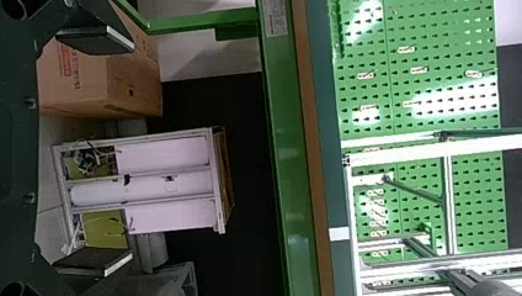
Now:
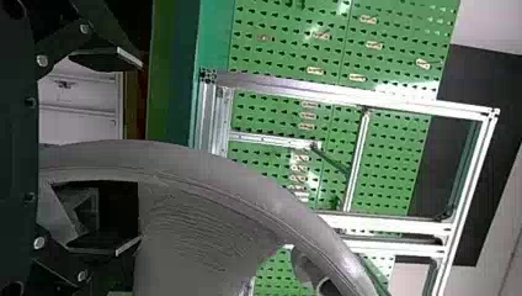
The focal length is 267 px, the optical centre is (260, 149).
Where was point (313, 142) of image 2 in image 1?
[384, 175]
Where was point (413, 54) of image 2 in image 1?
[460, 68]
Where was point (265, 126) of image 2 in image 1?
hidden
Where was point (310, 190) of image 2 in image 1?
[393, 222]
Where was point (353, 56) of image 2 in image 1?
[401, 85]
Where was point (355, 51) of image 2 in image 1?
[401, 80]
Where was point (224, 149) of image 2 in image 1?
hidden
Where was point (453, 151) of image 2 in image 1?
out of view
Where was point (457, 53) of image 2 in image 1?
[506, 54]
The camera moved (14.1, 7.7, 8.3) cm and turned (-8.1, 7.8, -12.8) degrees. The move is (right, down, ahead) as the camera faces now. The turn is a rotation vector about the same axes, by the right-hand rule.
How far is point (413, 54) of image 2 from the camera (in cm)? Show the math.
In image 1: (460, 68)
Lens distortion: small
Corrected for the turn = (460, 68) rotated by (8.1, -7.8, 12.8) degrees = (431, 76)
Disparity in y = 76 - 54 = 22 px
Pixels from centre = 76 - 149 = -73 px
Depth = (focal length * move down - pixels from centre * move ahead) / disparity = (267 * 7.7 - (-73) * 8.3) / 22 = (2055.9 - (-605.9)) / 22 = 2661.8 / 22 = 121.0 cm
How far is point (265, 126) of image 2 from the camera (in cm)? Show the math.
In image 1: hidden, so can't triangulate
Depth by eye ≈ 121.4 cm
